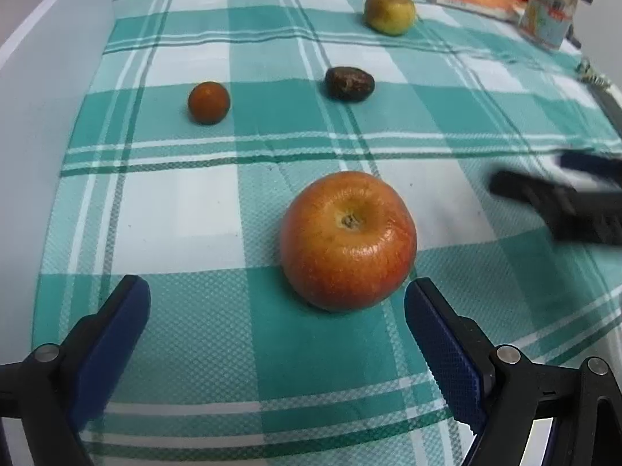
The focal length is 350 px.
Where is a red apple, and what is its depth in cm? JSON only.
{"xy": [348, 232], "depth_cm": 14.3}
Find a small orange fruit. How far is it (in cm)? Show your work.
Location: (208, 103)
Edges: (188, 109), (229, 96)
Size in pixels = sqrt((229 - 188)^2 + (109 - 96)^2) = 43 px
Actual size ≈ 3.1 cm
Depth = focal length * actual size / size in pixels = 350 * 3.1 / 43 = 25.2 cm
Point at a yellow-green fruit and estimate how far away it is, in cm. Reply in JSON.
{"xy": [389, 10], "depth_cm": 35.5}
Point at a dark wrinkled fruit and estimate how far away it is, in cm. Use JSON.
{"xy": [344, 82], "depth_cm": 27.0}
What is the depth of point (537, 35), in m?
0.446
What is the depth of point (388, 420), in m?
0.133
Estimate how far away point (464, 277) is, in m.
0.185
